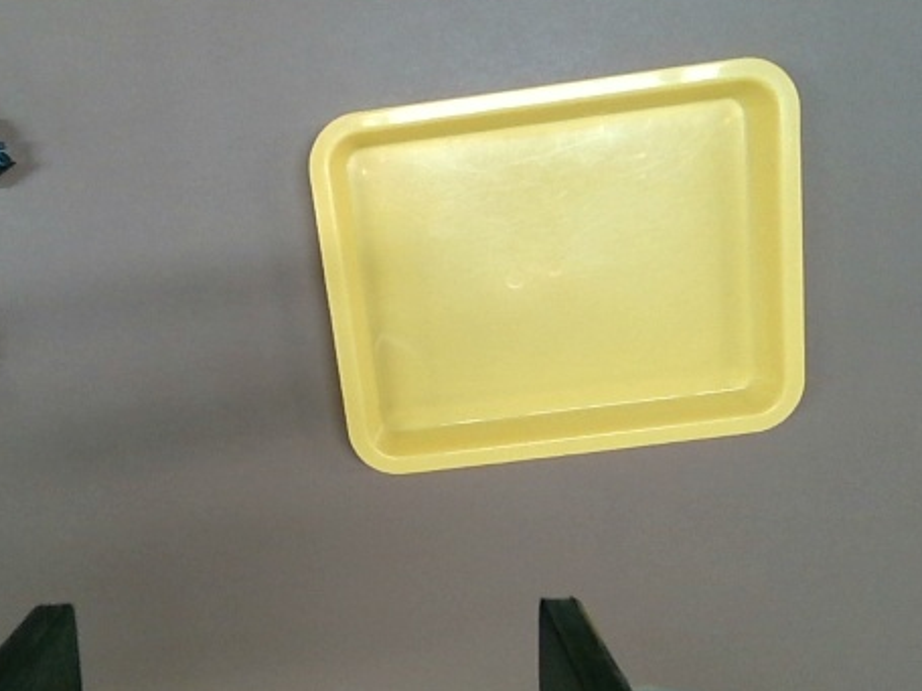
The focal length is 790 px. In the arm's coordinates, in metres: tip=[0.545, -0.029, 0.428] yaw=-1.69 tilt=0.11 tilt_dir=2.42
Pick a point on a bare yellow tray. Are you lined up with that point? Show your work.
Bare yellow tray: at (335, 304)
Spot straight below the gripper: (375, 293)
Offset right in the image ≈ -0.029 m
Offset up in the image ≈ -0.005 m
Image right, in the arm's axes = (cos(yaw), sin(yaw)) = (cos(-1.69), sin(-1.69)) = (-0.119, -0.993)
Image up, in the arm's axes = (-sin(yaw), cos(yaw)) = (0.993, -0.119)
Move = offset right * image right + offset up * image up = -0.029 * (-0.119, -0.993) + (-0.005) * (0.993, -0.119) = (-0.002, 0.029) m
New position = tip + move = (0.545, -0.029) + (-0.002, 0.029) = (0.543, 0.000) m
Distance to move = sqrt((-0.002)^2 + 0.029^2) = 0.029 m
Lined up (within 0.02 m)? 0.029 >= 0.02, so no
